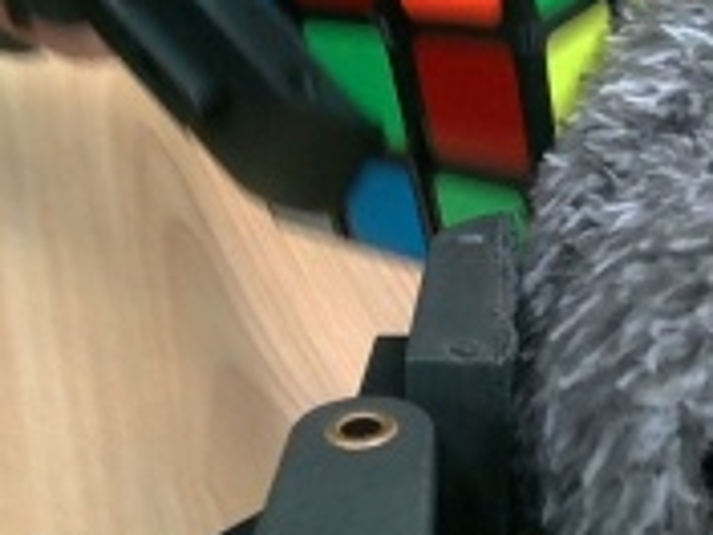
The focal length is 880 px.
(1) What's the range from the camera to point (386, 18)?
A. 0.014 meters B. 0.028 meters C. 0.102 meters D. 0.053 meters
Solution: C
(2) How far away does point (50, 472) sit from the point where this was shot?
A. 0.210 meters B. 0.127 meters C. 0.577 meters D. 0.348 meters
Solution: A
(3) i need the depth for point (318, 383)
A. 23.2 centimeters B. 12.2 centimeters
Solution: A
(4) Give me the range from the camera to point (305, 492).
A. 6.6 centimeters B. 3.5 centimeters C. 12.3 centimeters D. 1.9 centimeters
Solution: A
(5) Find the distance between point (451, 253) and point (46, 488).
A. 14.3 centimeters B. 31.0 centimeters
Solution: A
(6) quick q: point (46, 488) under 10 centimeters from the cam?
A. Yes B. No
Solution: B
